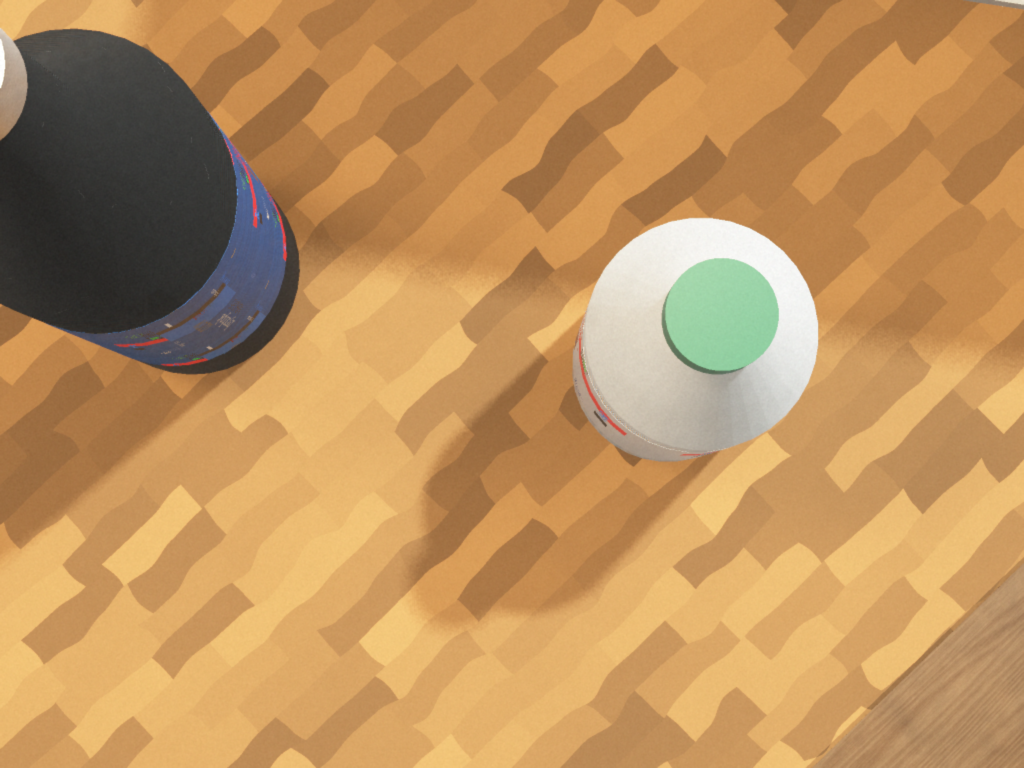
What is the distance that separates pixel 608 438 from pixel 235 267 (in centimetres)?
16.9

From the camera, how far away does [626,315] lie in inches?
20.46

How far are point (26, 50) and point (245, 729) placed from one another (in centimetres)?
28.8

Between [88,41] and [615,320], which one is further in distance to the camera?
[615,320]

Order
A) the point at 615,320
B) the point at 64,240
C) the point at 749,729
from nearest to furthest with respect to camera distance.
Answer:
the point at 64,240 < the point at 615,320 < the point at 749,729

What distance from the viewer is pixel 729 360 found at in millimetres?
484

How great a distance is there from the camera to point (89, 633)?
2.134 ft

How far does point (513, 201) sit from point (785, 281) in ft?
0.526

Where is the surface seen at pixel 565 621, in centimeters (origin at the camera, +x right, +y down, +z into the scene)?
(1.9, 8.4, 65.1)

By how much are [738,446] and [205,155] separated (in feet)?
0.843

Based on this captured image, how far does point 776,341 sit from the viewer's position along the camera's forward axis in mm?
512

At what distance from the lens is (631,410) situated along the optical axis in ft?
1.740

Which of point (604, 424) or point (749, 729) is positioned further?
point (749, 729)

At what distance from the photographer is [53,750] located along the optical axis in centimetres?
64.8

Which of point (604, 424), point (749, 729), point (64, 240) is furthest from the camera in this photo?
point (749, 729)

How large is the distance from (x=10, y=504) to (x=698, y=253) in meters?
0.280

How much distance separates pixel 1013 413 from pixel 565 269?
0.168 meters

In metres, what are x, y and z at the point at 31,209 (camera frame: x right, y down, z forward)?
(-0.111, -0.040, 0.426)

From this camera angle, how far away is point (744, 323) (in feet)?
1.589

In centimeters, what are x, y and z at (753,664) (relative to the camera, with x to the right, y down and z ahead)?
(8.5, 9.9, 65.0)

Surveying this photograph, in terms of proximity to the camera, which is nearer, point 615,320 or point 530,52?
point 615,320

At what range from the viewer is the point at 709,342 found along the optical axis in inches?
19.05

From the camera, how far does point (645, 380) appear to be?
51.8cm
